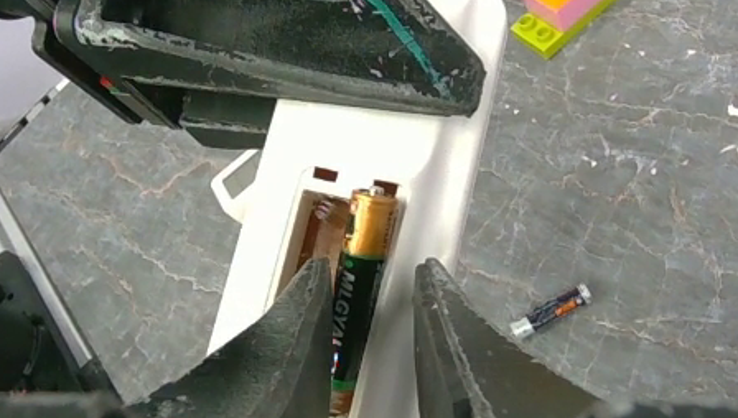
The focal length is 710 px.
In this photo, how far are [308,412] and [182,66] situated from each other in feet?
0.281

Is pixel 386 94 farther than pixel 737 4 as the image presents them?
No

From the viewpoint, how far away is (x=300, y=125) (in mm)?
160

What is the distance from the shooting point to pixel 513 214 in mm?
388

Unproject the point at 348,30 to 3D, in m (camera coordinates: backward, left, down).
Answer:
(-0.153, 0.004, -0.039)

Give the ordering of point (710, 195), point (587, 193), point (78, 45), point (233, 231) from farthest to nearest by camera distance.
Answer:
point (233, 231)
point (587, 193)
point (710, 195)
point (78, 45)

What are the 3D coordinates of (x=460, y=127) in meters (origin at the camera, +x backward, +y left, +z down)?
(-0.156, -0.020, -0.018)

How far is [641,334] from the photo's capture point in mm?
329

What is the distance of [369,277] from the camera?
14.5 cm

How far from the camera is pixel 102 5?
142 mm

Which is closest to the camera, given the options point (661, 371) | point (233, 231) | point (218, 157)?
point (661, 371)

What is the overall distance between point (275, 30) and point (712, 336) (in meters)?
0.256

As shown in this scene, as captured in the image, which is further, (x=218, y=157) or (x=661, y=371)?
(x=218, y=157)

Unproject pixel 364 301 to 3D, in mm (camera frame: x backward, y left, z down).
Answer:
(-145, 1, 19)

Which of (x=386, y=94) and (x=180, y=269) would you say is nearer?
(x=386, y=94)

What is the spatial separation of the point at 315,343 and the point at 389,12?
0.079 m

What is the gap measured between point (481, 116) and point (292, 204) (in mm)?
46

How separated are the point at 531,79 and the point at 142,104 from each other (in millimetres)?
295

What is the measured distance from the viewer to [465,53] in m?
0.150

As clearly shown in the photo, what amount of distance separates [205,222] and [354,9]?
0.356 m

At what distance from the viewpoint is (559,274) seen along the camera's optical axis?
1.183 feet

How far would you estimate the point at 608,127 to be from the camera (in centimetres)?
38.6

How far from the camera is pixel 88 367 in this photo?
46.9 cm
